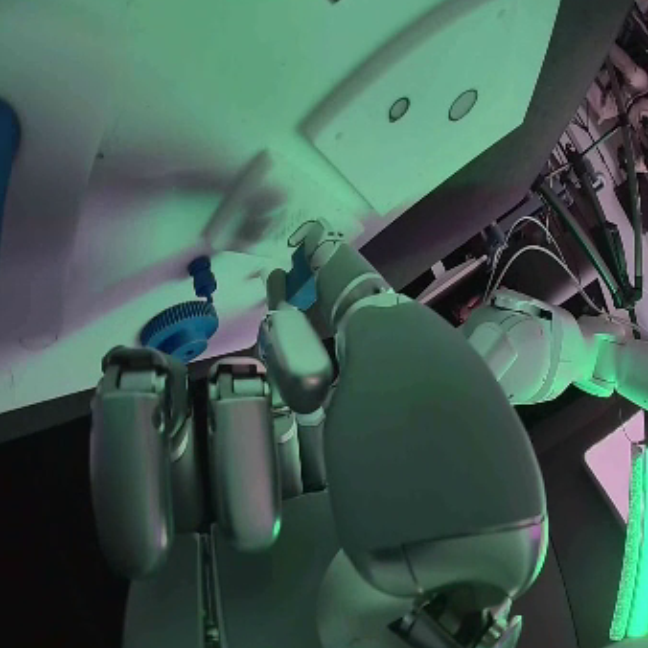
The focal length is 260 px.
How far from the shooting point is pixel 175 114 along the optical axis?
6.8cm

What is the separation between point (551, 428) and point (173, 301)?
10.074ft

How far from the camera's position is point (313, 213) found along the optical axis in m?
0.15

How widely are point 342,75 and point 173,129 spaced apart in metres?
0.07

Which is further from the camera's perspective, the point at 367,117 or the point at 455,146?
the point at 455,146

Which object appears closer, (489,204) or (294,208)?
(294,208)

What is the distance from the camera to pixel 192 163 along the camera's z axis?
0.09 m

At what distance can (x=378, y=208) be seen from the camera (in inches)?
7.26

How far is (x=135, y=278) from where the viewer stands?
116 millimetres

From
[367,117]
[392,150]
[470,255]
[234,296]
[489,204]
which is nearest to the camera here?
[367,117]

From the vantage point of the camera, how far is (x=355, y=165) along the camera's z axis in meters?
0.13

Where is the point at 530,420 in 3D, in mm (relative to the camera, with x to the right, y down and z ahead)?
(2142, 795, 2082)

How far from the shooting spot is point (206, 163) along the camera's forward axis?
0.302ft

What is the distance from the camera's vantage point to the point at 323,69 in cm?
8.2

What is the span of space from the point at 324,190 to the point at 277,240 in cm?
3.8

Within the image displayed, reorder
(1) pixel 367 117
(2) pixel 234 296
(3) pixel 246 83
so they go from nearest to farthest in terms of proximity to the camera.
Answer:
(3) pixel 246 83 < (1) pixel 367 117 < (2) pixel 234 296

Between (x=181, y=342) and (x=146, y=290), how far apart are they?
46 millimetres

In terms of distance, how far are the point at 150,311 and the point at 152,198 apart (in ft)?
0.26

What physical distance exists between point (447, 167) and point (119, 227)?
0.22 m

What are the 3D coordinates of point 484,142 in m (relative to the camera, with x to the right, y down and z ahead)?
(0.133, -0.126, 0.174)

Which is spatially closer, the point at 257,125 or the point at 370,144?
the point at 257,125

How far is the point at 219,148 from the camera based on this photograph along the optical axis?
0.294ft

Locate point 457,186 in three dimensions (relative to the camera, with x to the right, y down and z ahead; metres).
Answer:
(0.149, -0.127, 0.255)
